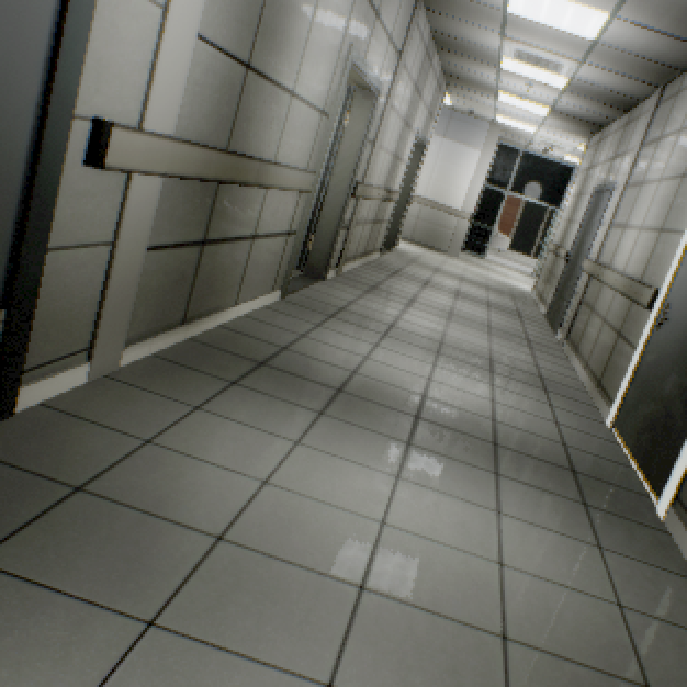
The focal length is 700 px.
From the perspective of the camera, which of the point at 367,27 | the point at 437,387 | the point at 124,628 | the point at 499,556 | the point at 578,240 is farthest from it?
the point at 578,240

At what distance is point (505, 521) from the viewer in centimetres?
313

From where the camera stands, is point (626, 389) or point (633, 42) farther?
point (633, 42)

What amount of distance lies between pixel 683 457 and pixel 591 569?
1214 mm

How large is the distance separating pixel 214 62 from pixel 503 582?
276 centimetres

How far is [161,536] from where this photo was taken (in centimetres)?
230

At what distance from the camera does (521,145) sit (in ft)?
63.0

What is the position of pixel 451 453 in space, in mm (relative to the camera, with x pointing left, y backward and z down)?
(-612, -3796, 610)

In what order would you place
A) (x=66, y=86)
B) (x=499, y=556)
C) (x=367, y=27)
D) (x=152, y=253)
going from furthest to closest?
(x=367, y=27) > (x=152, y=253) > (x=499, y=556) > (x=66, y=86)

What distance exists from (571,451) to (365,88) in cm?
457

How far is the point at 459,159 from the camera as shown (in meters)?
16.9

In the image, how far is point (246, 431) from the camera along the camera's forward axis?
3304mm

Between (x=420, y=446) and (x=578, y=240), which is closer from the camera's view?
(x=420, y=446)

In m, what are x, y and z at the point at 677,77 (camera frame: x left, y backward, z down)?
(-3.71, -7.48, -2.91)

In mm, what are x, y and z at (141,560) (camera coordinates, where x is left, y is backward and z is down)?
(585, -2149, 653)

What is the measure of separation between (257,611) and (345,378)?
2.60 metres

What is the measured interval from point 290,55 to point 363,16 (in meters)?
1.72

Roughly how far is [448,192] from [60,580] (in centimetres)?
1613

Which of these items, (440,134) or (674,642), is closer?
(674,642)

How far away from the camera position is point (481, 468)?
3.70m

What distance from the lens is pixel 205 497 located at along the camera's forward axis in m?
2.62

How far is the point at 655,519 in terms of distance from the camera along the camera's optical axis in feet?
12.2

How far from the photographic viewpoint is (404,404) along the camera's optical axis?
4.40 m
